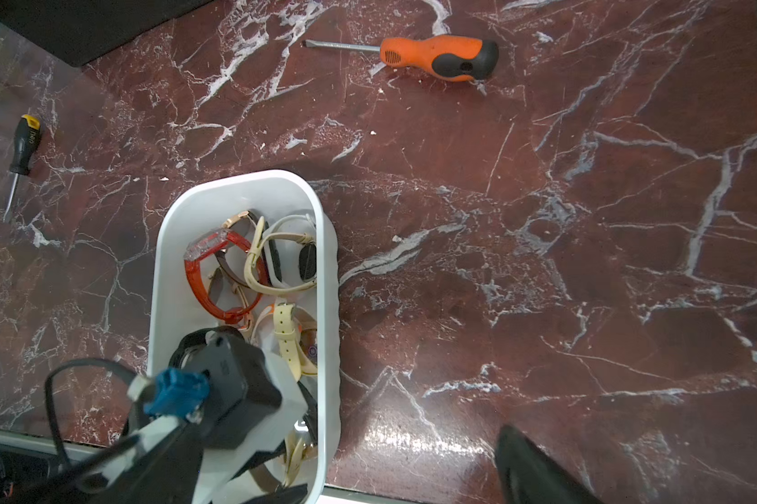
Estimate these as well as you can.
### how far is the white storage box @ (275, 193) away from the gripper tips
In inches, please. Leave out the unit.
8.2

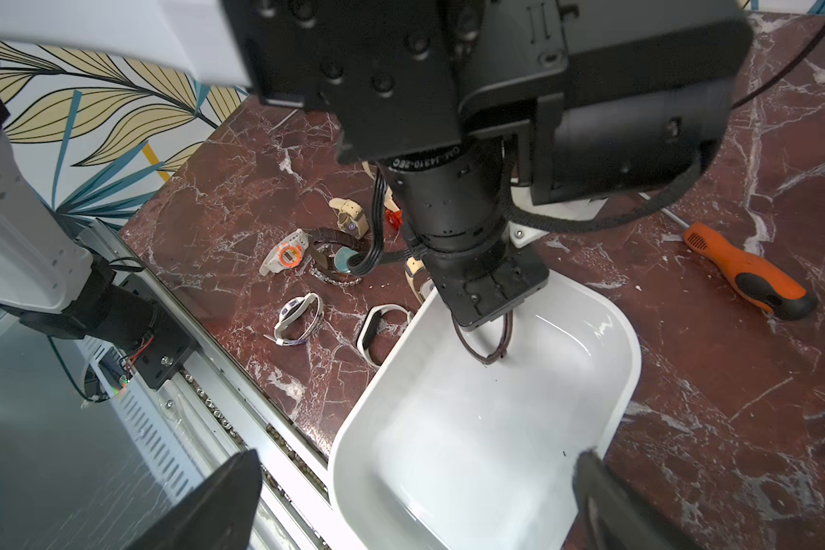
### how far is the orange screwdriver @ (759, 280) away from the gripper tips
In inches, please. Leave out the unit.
13.3

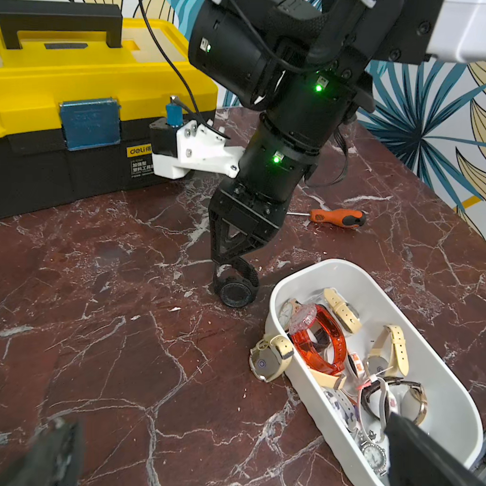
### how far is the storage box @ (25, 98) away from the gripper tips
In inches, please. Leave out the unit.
15.1

